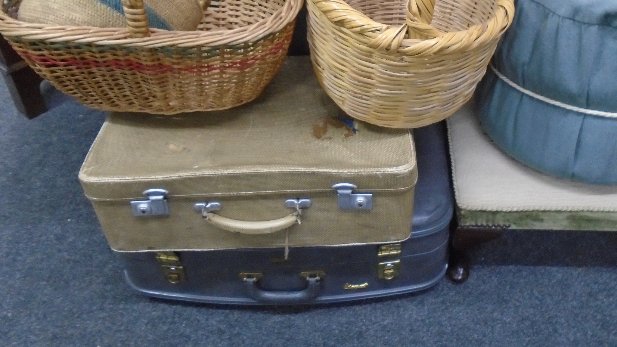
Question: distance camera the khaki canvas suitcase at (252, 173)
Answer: 92.6 cm

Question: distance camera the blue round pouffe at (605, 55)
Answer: 94.7 cm

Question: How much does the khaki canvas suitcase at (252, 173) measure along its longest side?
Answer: 47.9 cm

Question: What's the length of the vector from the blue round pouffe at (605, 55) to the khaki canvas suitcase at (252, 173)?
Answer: 51.7 cm

